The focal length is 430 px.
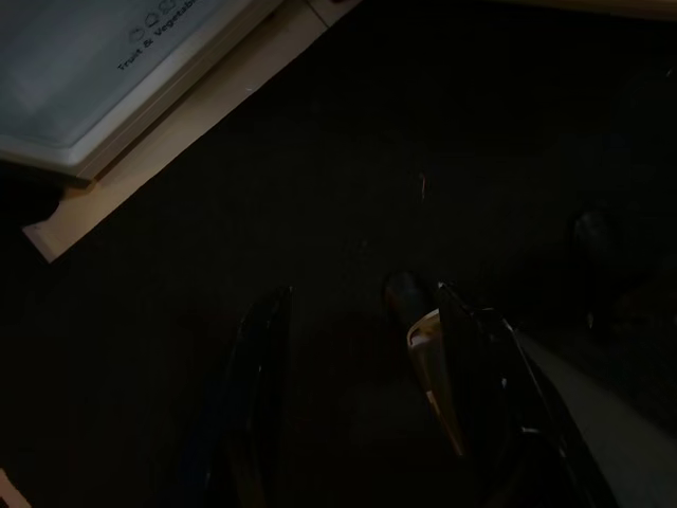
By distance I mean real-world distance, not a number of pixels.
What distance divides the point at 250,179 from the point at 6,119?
274mm

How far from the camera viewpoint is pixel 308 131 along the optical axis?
1.972 feet

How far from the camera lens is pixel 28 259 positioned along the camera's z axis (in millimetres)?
619

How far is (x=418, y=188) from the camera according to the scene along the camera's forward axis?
1.977ft

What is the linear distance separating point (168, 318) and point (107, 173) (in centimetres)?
22.3

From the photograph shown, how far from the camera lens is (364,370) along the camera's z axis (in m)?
0.607

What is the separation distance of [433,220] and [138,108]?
0.406 meters

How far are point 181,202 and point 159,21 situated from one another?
23.5 cm

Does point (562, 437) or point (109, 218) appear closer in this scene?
point (562, 437)

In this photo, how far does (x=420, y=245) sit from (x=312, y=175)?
180 mm

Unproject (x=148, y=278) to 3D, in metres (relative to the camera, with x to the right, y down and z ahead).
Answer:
(-0.278, 0.037, 0.616)

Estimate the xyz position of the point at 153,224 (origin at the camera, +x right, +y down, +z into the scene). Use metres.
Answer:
(-0.268, -0.040, 0.611)

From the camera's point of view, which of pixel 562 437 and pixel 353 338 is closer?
pixel 562 437

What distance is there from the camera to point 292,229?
2.008 feet

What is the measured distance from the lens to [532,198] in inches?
23.58

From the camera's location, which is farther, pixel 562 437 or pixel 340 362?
pixel 340 362

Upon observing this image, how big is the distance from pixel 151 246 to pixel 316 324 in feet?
0.855

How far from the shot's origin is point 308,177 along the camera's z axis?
0.607m

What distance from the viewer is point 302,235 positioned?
2.008 ft

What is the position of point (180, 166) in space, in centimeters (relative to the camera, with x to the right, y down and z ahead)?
(-22.7, -12.1, 60.4)

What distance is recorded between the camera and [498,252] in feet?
1.989
